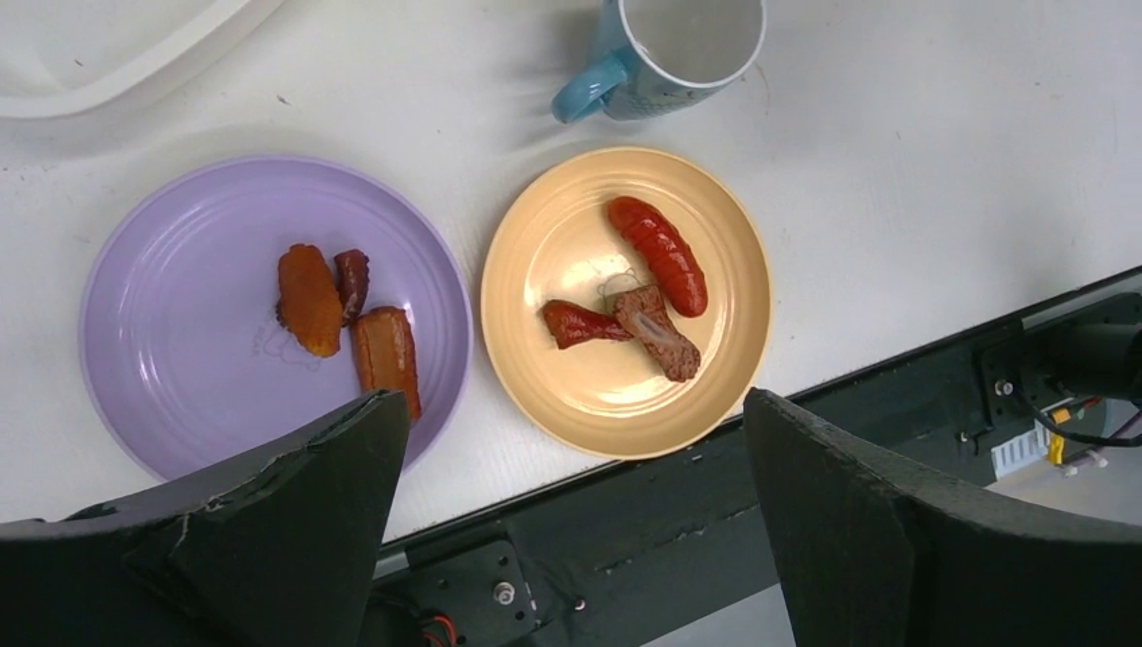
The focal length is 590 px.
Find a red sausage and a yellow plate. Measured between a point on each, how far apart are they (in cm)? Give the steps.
Red sausage: pixel (636, 219), depth ≈ 37.2 cm
Yellow plate: pixel (593, 391), depth ≈ 39.0 cm
Offset across the image ≈ 11.5 cm
Depth offset = 39.0 - 37.2 = 1.8 cm
Total distance = √(offset across the image² + depth offset²) = √(11.5² + 1.8²) = 11.6 cm
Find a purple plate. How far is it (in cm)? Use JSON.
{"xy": [208, 383], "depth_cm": 32.6}
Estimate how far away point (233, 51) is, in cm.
32.7
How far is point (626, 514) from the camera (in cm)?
41.0
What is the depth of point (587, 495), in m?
0.401
